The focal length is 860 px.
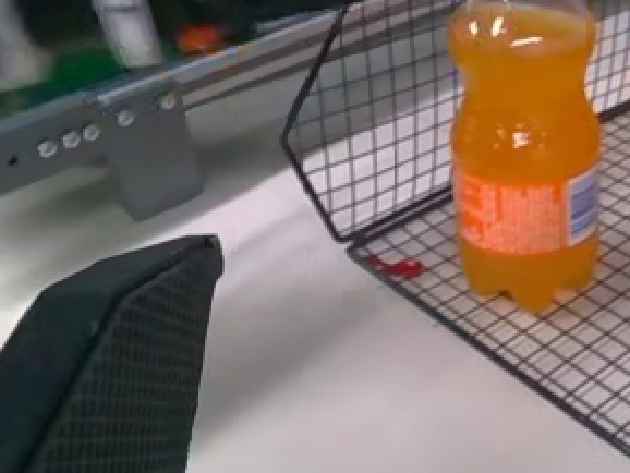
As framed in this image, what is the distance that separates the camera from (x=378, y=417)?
0.330 metres

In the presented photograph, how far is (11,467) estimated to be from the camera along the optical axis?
6.3 centimetres

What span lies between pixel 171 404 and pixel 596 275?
326mm

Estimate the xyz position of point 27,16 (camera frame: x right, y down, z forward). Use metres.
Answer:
(-0.081, -0.063, 0.257)

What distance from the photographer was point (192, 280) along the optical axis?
0.314ft

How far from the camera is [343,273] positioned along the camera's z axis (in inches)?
16.04

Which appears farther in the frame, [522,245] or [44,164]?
[44,164]

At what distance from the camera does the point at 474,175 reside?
33.3 cm

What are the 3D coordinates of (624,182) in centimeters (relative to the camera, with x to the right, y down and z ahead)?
(16.4, -2.9, 43.9)

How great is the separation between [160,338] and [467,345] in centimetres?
28.4

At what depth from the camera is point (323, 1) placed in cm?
27.5

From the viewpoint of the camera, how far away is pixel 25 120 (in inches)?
16.25

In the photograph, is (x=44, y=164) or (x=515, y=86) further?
(x=44, y=164)

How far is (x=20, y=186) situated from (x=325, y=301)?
15.1cm

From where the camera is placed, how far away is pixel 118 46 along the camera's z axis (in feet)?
0.837

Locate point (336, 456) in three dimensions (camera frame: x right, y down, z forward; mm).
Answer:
(9, 80, 316)

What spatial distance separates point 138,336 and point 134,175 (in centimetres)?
38.4

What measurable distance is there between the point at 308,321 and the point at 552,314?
4.17 inches

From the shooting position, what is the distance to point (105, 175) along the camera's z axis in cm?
51.0

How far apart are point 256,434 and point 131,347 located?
0.261 metres
